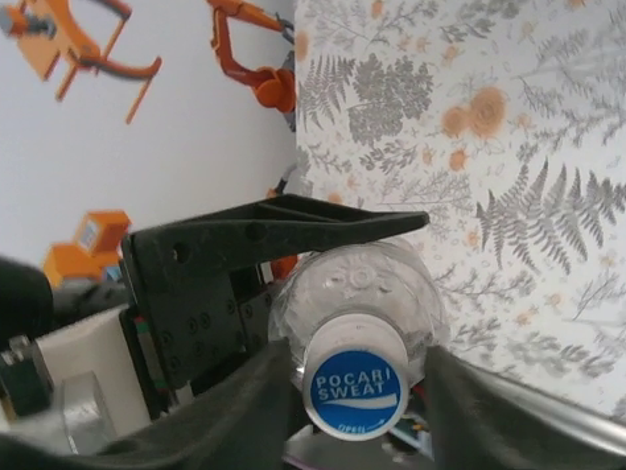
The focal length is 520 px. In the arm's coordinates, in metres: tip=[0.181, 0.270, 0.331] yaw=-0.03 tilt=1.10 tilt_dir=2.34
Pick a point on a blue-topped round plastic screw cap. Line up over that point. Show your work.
Blue-topped round plastic screw cap: pixel (354, 390)
Where the gripper would land: (357, 352)
Gap right in the image ≈ 0.005 m
Gap up in the image ≈ -0.009 m
Image right, in the arm's axes = (cos(yaw), sin(yaw)) = (cos(-0.03), sin(-0.03)) = (1.000, -0.030)
Image up, in the arm's axes = (-sin(yaw), cos(yaw)) = (0.030, 1.000)
Move = gap right × image right + gap up × image up = 0.005 × (1.000, -0.030) + (-0.009) × (0.030, 1.000) = (0.005, -0.009) m
Target = tip + move = (0.181, 0.270) + (0.005, -0.009) = (0.186, 0.261) m
Distance to move = √(0.005² + (-0.009)²) = 0.010 m
Already lined up (within 0.02 m)? 0.010 < 0.02, so yes
